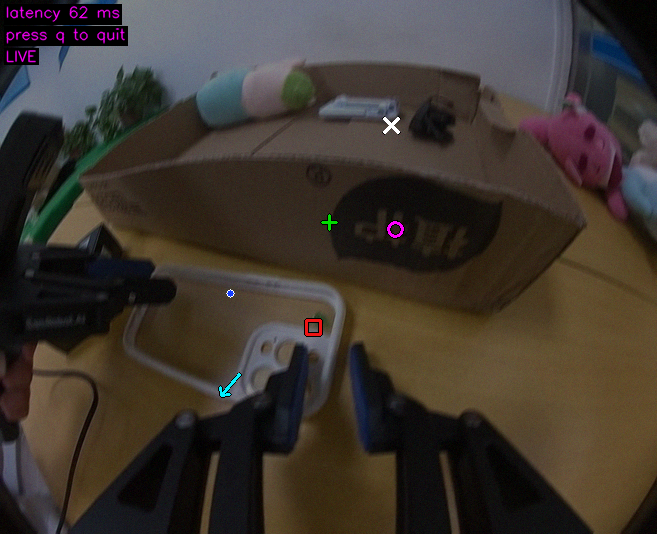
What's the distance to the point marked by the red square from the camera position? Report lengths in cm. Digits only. 14.2
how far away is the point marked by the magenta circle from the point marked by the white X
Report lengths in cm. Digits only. 25.0
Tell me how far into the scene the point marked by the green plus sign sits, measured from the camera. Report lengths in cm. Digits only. 11.1
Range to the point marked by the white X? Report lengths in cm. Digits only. 27.2
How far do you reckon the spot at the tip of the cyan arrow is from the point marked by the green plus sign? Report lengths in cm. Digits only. 11.1
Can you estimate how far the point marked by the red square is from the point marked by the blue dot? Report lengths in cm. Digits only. 6.4
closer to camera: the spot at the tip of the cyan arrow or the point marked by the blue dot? spot at the tip of the cyan arrow
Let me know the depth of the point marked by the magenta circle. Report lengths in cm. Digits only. 10.2
